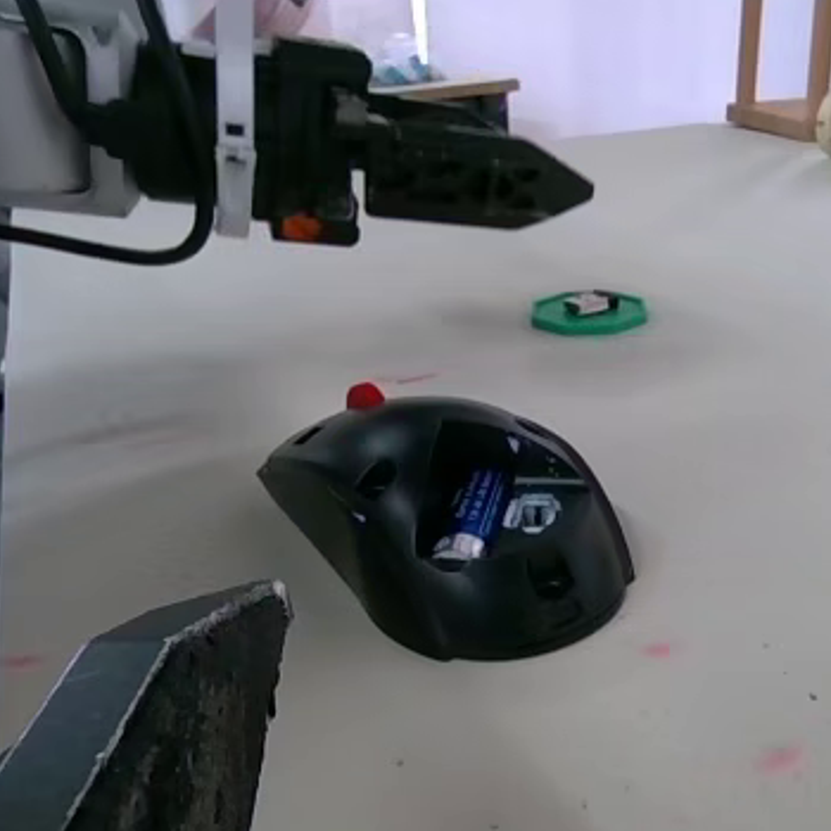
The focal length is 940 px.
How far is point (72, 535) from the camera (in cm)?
24.0
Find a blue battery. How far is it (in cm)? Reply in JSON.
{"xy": [483, 497], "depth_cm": 20.4}
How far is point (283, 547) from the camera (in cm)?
23.1
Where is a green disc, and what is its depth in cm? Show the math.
Pixel: (582, 309)
Edges: (533, 313), (646, 313)
Span in the image = 646 − 533 = 113 px
Real span ≈ 4.5 cm
Distance = focal length × real span / span in the image = 940 × 4.5 / 113 = 37.4 cm
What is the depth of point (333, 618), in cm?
20.2
